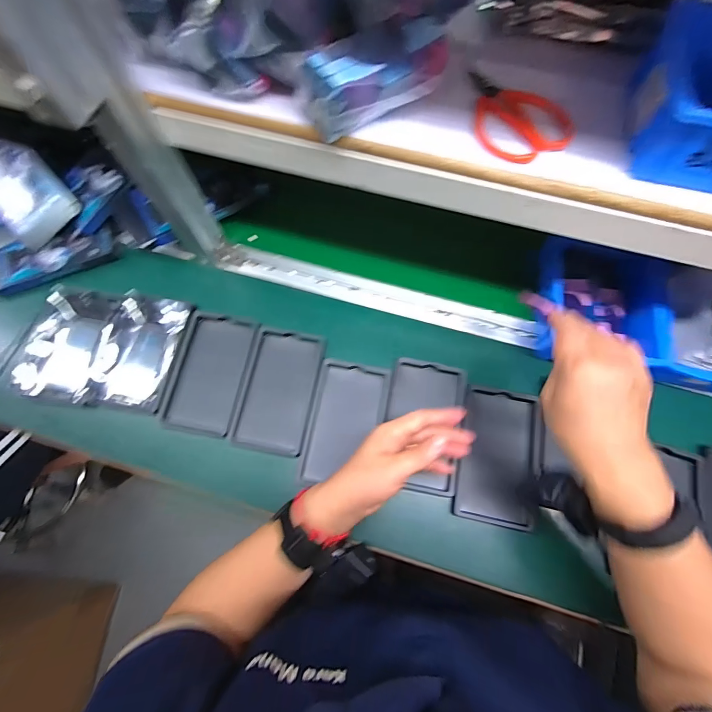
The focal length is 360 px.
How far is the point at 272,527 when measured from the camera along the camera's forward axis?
35.1cm

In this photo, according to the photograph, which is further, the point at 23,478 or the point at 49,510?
the point at 49,510

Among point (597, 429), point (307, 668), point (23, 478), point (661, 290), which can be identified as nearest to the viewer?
point (307, 668)

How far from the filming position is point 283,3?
268 mm

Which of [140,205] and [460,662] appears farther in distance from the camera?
[140,205]

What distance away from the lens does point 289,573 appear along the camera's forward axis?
34.2 cm

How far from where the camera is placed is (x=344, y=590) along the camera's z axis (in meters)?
0.335

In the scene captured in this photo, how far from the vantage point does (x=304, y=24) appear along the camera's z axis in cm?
28.0

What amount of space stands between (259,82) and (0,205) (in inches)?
18.12

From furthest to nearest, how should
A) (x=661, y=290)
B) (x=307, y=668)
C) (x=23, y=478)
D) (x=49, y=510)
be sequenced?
(x=49, y=510)
(x=23, y=478)
(x=661, y=290)
(x=307, y=668)

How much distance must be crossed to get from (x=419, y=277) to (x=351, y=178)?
1.178 ft

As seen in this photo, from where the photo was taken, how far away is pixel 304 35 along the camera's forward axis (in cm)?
28.2

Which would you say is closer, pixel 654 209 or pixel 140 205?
pixel 654 209

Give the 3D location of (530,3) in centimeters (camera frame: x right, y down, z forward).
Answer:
(16.5, -33.5, 34.0)

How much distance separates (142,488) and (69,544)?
0.736ft

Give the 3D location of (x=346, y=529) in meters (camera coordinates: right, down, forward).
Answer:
(-0.009, 0.163, 0.342)

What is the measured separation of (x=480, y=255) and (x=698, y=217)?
1.190 feet

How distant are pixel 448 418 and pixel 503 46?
1.290 ft

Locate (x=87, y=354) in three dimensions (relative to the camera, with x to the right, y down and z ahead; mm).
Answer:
(-364, -3, 487)

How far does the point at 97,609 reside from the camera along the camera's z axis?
35.53 inches

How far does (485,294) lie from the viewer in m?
0.678

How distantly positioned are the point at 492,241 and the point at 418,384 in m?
0.329

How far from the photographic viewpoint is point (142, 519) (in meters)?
1.078
